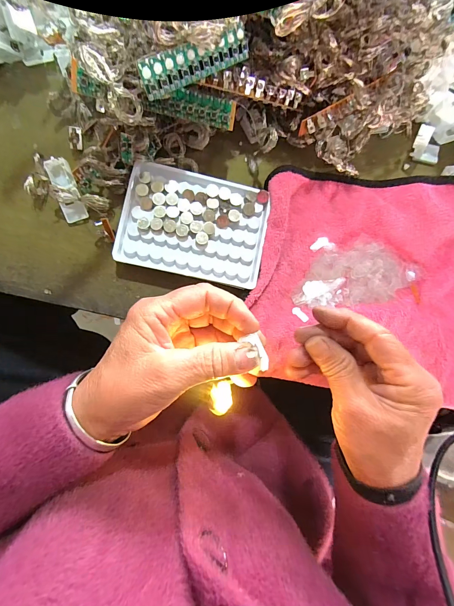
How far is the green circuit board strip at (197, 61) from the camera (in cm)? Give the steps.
Edge pixels: (140, 82), (247, 44)
Real span ≈ 8.3 cm
Apparent span = √((247 − 140)² + (82 − 44)²) = 114 px
Focal length ≈ 290 px
Distance = focal length × real span ÷ apparent span = 290 × 8.3 ÷ 114 = 21.1 cm
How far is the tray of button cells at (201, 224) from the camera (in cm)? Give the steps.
Edge pixels: (122, 209), (264, 240)
Real span ≈ 13.4 cm
Apparent span = √((264 − 122)² + (240 − 209)²) = 145 px
Distance = focal length × real span ÷ apparent span = 290 × 13.4 ÷ 145 = 26.8 cm
